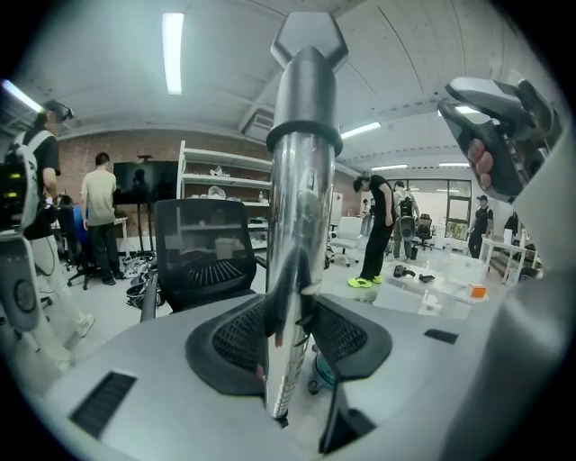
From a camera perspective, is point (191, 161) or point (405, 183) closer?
point (191, 161)

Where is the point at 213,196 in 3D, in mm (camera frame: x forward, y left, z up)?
(2317, 1354, 589)

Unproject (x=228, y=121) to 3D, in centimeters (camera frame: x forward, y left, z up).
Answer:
(260.0, 139.7, 254.8)

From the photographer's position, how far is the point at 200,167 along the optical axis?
2.525m

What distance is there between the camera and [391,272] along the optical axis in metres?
1.160

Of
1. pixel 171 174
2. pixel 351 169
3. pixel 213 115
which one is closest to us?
pixel 171 174

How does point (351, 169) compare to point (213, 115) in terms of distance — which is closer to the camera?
point (213, 115)

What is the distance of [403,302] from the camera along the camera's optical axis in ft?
3.292

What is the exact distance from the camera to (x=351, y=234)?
8.683 ft

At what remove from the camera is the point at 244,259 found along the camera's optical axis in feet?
2.462

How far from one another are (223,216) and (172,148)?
2.938 m

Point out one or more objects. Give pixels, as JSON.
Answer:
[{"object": "red brick wall", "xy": [136, 143]}]

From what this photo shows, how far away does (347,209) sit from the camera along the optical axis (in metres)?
5.820

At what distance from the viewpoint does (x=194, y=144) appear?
7.785ft

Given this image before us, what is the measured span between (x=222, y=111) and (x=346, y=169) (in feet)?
15.004

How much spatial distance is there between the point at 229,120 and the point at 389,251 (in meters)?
5.253

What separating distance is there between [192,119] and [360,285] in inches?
183.71

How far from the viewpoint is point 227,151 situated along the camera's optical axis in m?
2.808
